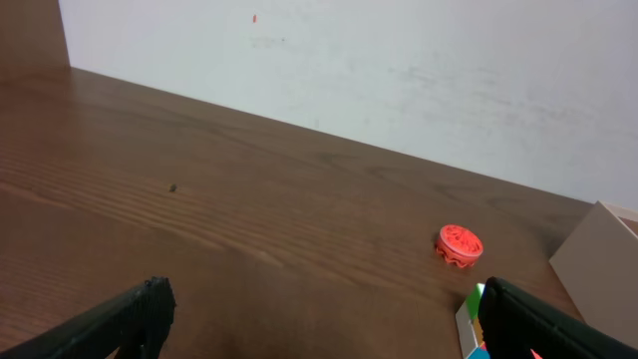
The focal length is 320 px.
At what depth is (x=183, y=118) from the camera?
0.545m

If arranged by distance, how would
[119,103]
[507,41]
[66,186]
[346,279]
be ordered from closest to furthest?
[346,279] < [66,186] < [507,41] < [119,103]

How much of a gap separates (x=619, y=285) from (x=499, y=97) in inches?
12.97

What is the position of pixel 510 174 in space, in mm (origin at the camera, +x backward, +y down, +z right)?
(-610, -12, 358)

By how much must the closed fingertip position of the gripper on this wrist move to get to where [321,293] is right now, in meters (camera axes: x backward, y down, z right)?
(-0.210, 0.073, 0.001)

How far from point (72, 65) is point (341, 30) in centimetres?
51.9

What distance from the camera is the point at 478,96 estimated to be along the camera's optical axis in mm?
544

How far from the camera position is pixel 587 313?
34.9 centimetres

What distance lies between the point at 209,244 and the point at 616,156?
687 mm

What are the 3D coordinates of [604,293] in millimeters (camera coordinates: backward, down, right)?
(-334, 118, 295)

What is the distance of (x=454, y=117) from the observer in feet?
1.863

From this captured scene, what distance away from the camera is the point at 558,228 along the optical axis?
1.668ft

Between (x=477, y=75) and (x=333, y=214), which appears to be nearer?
(x=333, y=214)

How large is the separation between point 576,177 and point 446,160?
0.793ft

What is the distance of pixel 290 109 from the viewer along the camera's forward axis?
0.599 m

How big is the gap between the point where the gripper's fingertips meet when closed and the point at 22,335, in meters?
0.251

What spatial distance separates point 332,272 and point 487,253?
220mm

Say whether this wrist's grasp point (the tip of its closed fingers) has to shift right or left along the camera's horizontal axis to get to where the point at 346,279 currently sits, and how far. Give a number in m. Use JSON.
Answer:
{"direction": "right", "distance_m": 0.026}

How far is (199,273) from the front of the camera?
0.296 metres

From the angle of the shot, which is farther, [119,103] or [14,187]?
[119,103]

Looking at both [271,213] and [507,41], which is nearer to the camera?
[271,213]

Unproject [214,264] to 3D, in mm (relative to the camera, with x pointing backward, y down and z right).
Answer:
(-307, 80, -102)

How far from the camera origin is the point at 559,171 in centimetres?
59.4

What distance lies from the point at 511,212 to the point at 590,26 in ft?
0.977

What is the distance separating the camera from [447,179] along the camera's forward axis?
56.8 centimetres

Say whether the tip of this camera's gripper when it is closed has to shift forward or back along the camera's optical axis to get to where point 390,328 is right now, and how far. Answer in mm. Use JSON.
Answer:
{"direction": "forward", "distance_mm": 195}

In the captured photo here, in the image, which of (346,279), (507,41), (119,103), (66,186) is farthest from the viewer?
(119,103)
